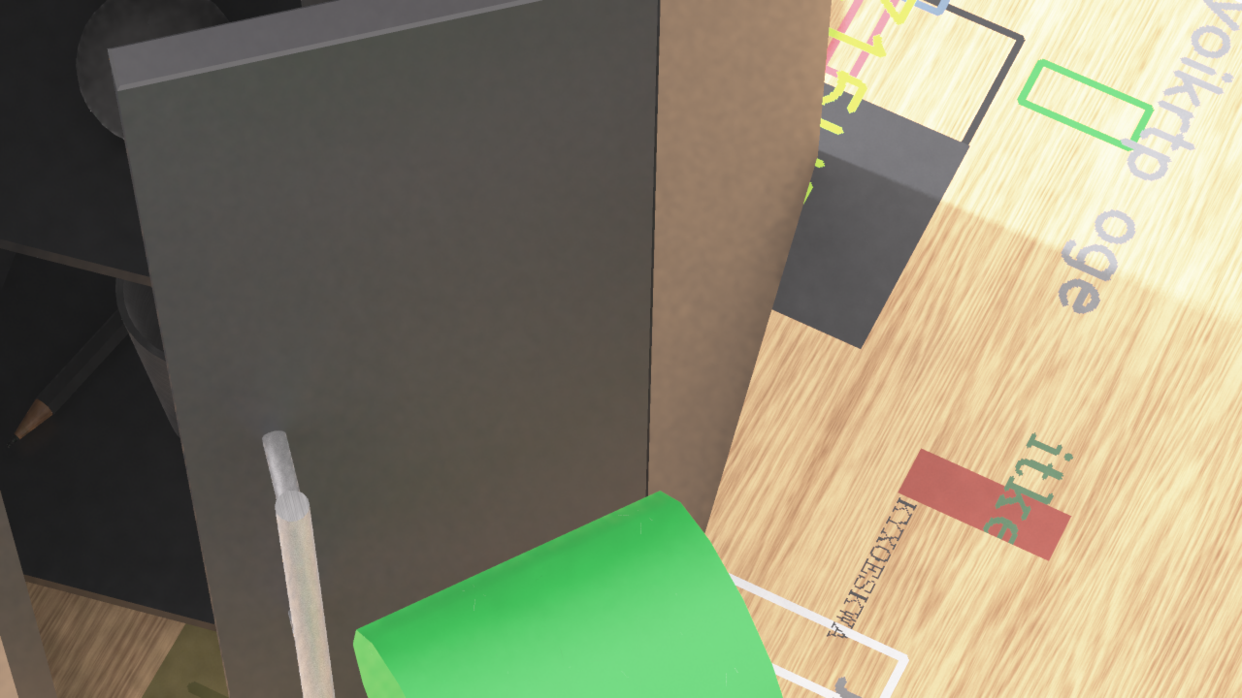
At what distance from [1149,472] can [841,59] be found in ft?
0.76

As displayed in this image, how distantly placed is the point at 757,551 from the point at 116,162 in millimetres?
387

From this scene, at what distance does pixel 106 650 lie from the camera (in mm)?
1839

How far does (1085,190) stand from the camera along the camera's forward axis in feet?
6.35

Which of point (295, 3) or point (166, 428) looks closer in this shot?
point (295, 3)

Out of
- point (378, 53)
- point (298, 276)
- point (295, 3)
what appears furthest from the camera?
point (295, 3)

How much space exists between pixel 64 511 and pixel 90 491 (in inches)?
0.53

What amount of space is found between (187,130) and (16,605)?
349 millimetres

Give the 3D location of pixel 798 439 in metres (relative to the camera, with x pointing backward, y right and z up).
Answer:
(-1.883, 0.073, -0.037)

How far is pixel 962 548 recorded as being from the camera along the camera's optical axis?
73.29 inches

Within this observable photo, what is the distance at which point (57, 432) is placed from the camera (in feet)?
6.15

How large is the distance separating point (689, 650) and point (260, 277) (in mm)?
187

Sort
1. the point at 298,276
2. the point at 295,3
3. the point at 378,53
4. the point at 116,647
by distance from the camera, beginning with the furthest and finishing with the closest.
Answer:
1. the point at 116,647
2. the point at 295,3
3. the point at 298,276
4. the point at 378,53

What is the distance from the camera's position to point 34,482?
6.118 feet

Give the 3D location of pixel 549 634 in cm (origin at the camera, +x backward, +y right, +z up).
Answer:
(-128.3, -2.0, -8.0)

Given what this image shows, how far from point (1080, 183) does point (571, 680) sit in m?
0.71

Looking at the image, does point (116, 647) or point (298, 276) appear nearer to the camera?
point (298, 276)

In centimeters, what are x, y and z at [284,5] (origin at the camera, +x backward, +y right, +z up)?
(-161.6, -11.9, 12.2)

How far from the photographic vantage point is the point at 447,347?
56.75 inches

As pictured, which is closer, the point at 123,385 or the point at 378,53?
the point at 378,53

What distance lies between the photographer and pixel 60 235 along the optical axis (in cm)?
157.4

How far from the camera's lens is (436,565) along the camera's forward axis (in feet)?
5.21

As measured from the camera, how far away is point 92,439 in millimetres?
1874
